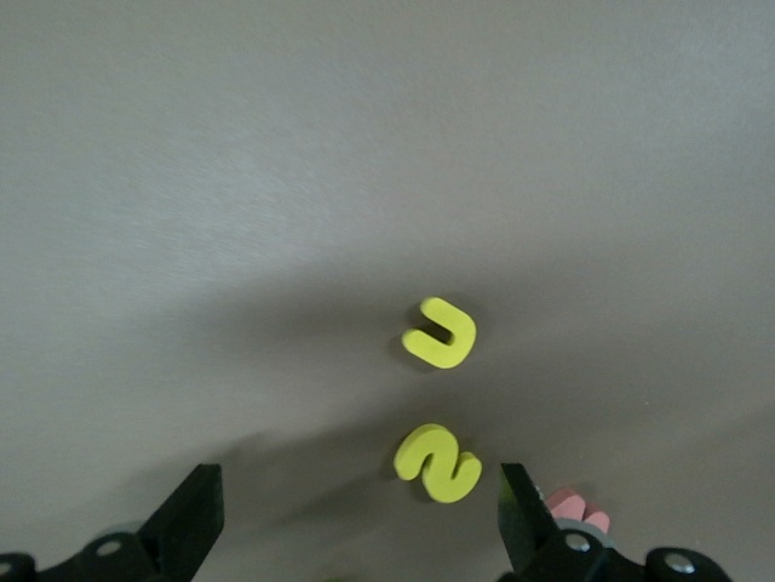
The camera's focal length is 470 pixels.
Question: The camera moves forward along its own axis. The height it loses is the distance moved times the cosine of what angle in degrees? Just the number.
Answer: 9

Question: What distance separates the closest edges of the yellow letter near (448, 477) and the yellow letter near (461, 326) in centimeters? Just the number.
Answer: 2.3

